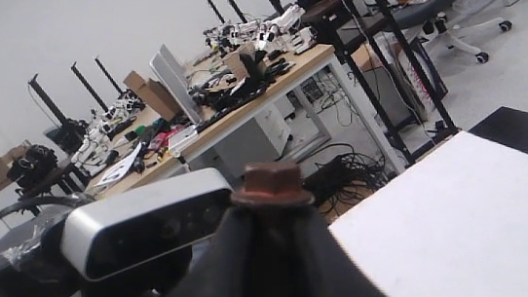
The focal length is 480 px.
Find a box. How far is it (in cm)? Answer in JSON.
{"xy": [151, 92], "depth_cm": 218.0}
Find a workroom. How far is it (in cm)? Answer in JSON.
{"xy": [273, 130], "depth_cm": 334.0}
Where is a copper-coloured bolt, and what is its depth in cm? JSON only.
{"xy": [273, 184], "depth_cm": 11.2}
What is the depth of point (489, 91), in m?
2.41
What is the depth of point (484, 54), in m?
2.75
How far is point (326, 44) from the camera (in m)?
2.00
